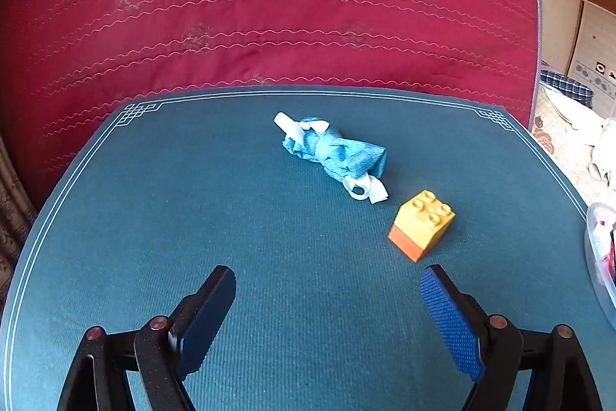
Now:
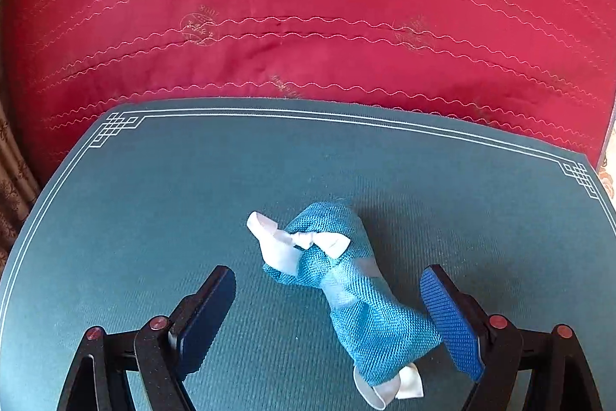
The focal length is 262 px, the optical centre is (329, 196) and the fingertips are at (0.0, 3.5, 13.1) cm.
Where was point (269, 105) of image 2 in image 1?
[257, 89]
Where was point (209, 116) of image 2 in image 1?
[215, 98]
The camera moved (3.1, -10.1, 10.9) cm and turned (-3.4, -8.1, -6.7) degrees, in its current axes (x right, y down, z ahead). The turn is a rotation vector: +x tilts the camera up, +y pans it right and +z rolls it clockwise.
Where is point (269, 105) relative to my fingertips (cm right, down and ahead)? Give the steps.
Same point in image 1: (257, 89)
Lens distortion: too large to triangulate
Estimated depth ≈ 27.2 cm
Right of the camera ≈ -6.6 cm
Down from the camera ≈ -10.0 cm
From the fingertips = (right, down, depth) - fingertips = (-6.6, -10.0, 27.2) - (0.0, 3.5, 13.1) = (-6.6, -13.5, 14.1) cm
Would the fingertips close on that exact spot? no
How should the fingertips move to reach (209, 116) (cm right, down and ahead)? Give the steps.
Same point in image 1: (215, 98)
Lens distortion: significant, but it mostly cancels in the depth
Without the rotation = (215, 98) rotated by (3.4, 8.1, 6.7) degrees = (267, 75)
Disparity in x = 267 - 209 = 58 px
Pixels from centre = 267 - 329 = -62 px
Depth = (focal length × move right - pixels from centre × move ahead) / disparity = (262 × 3.1 - (-62) × 10.9) / 58 = (812.2 - (-675.8)) / 58 = 1488 / 58 = 25.7 cm
Right of the camera ≈ -13.2 cm
Down from the camera ≈ -8.8 cm
From the fingertips = (right, down, depth) - fingertips = (-13.2, -8.8, 25.7) - (0.0, 3.5, 13.1) = (-13.2, -12.3, 12.6) cm
Would the fingertips close on that exact spot? no
